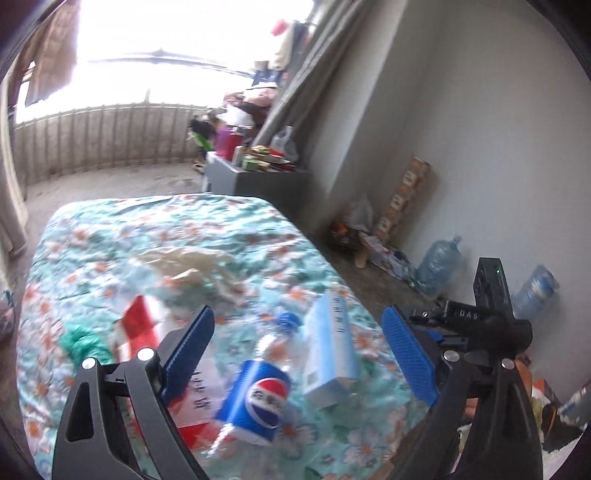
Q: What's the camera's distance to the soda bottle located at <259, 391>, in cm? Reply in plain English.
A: The distance between the lens and the soda bottle located at <259, 391> is 18.9 cm.
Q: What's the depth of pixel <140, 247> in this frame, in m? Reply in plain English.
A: The depth of pixel <140, 247> is 0.343 m.
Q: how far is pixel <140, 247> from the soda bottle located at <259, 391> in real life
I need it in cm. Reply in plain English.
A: A string stretched from the soda bottle located at <259, 391> to pixel <140, 247> would measure 32.3 cm.
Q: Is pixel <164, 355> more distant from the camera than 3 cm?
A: Yes
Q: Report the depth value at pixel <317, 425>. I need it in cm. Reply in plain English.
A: The depth of pixel <317, 425> is 22.5 cm.
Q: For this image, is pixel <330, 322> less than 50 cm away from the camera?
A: Yes
